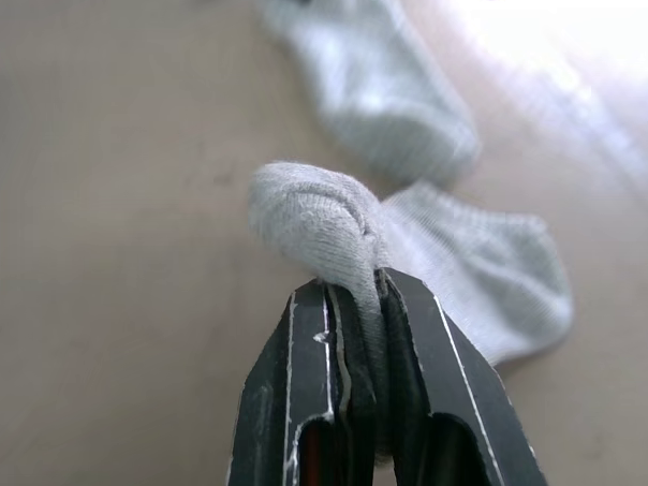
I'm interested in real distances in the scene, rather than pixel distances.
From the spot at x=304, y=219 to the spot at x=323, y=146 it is 0.141 m.
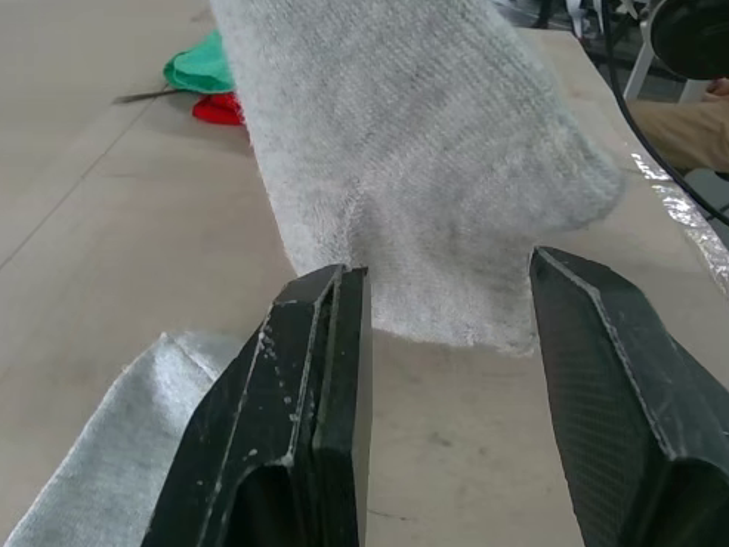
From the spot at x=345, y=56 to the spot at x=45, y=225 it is 0.292 m.
